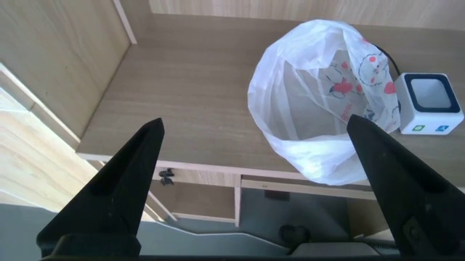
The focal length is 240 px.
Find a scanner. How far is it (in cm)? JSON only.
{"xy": [430, 104], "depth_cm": 44.5}
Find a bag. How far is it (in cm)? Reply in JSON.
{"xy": [319, 94], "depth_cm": 52.5}
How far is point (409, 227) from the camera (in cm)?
8.4
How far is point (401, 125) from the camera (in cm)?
46.8
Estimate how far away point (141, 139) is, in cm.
10.8
